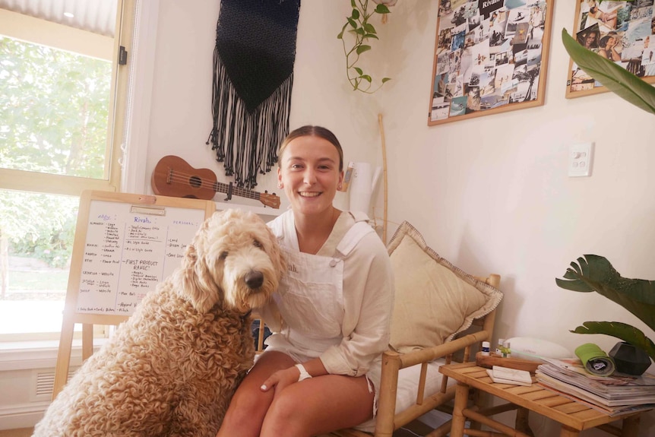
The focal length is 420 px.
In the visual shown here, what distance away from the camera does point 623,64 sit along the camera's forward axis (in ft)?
5.48

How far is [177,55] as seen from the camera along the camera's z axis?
221 cm

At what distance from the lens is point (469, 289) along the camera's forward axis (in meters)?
1.98

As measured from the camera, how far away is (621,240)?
64.9 inches

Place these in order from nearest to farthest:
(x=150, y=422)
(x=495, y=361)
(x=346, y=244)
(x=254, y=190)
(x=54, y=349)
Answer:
(x=150, y=422) → (x=346, y=244) → (x=495, y=361) → (x=54, y=349) → (x=254, y=190)

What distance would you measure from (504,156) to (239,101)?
4.78ft

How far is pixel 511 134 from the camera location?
2.06 meters

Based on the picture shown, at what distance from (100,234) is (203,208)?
0.41 m

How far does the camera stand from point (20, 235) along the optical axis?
2.12 meters

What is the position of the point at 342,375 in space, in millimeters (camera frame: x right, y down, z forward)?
(44, 469, 1258)

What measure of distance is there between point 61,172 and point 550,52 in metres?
2.43

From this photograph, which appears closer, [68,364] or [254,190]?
[68,364]

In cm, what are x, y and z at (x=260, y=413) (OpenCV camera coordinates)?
(-18, 53, 115)

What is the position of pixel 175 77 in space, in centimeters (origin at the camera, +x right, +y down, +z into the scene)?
(-80, -74, 221)

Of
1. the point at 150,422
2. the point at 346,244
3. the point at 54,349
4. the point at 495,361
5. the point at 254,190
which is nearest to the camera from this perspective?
the point at 150,422

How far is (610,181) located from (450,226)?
0.81 m

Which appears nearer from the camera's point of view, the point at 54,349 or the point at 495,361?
the point at 495,361

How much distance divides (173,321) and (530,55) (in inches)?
75.6

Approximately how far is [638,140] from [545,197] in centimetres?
41

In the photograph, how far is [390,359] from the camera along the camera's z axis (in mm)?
1240

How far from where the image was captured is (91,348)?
1.71 metres

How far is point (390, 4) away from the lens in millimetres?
2602

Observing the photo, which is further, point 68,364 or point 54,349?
point 54,349
